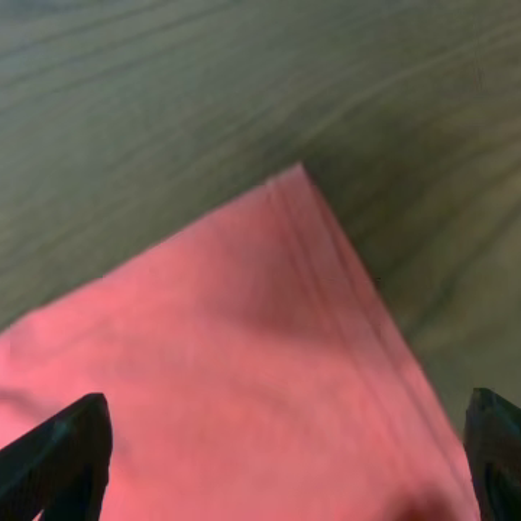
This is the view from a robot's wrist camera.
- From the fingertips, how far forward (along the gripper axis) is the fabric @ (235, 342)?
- Approx. 9.5 centimeters
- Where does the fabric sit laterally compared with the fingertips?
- Left 2.1 centimeters
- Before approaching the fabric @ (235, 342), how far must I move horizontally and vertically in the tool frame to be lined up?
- Left 2.1 centimeters, down 4.4 centimeters
